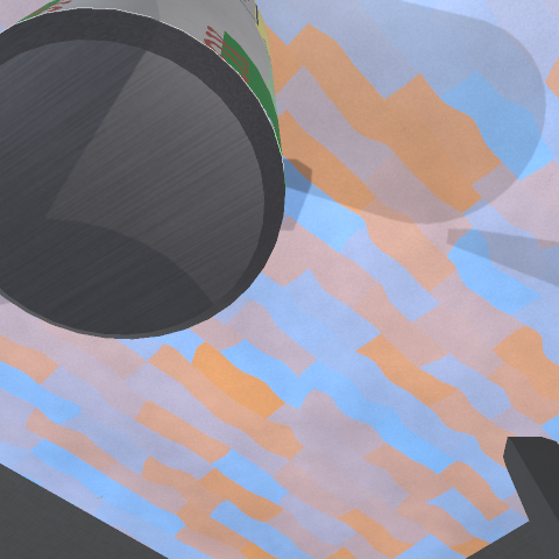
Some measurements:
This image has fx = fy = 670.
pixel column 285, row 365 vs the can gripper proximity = can
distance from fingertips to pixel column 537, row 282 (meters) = 0.204
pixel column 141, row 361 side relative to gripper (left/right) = left
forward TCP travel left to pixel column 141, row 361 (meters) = 0.161
